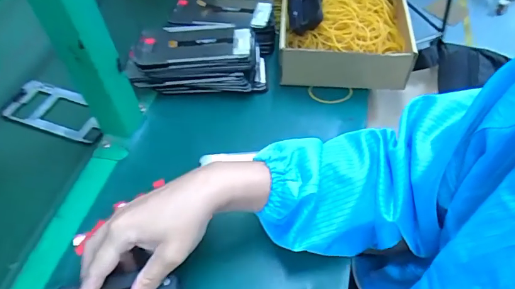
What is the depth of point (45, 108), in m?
0.559
